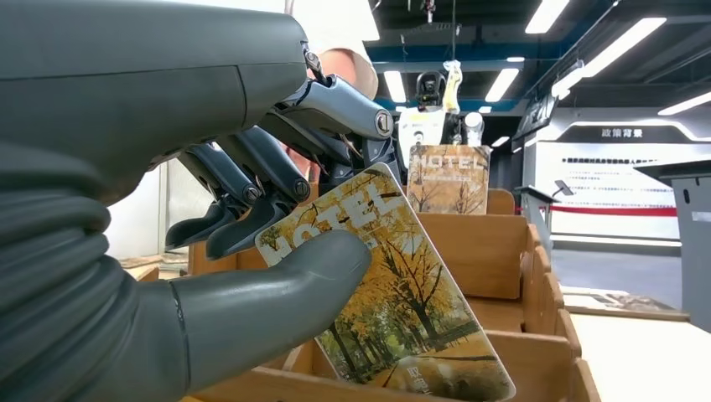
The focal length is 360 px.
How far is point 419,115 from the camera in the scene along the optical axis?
87.61 inches
